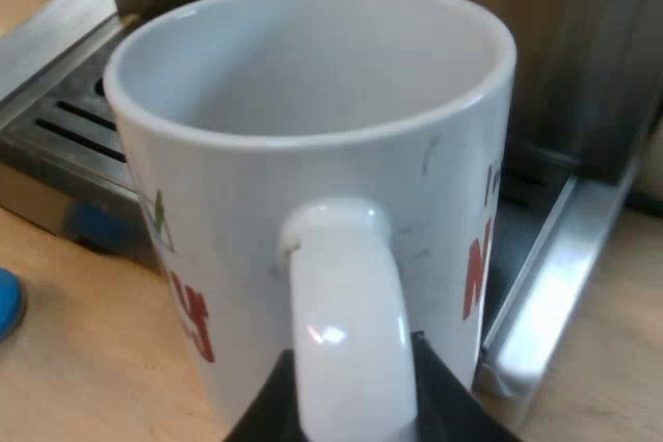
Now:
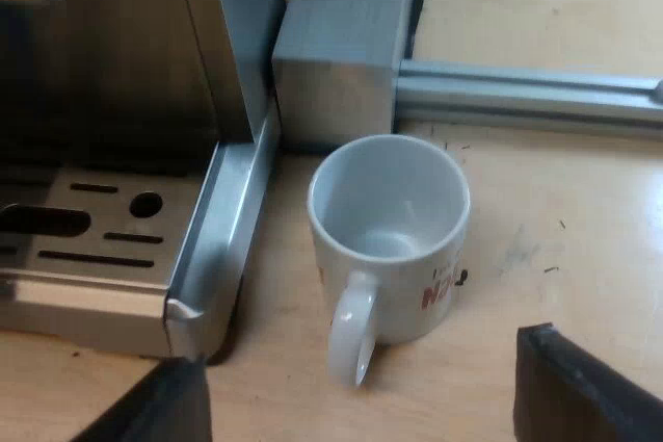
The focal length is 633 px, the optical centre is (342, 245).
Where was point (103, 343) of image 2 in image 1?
hidden
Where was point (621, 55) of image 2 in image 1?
out of view
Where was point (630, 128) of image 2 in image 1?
out of view
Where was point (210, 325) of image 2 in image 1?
[519, 407]
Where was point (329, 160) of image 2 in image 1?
out of view
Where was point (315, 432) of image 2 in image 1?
out of view
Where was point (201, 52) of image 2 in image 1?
[620, 58]
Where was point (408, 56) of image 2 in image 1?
out of view
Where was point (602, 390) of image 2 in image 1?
on the gripper
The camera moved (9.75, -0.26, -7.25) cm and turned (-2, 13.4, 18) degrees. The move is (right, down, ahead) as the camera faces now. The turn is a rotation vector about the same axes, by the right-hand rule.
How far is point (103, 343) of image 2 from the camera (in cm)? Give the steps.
Same point in image 1: hidden, so can't triangulate
Depth by eye ≈ 36.1 cm
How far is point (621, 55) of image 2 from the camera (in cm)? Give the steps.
Same point in image 1: out of view, so can't triangulate
Depth by eye ≈ 49.7 cm
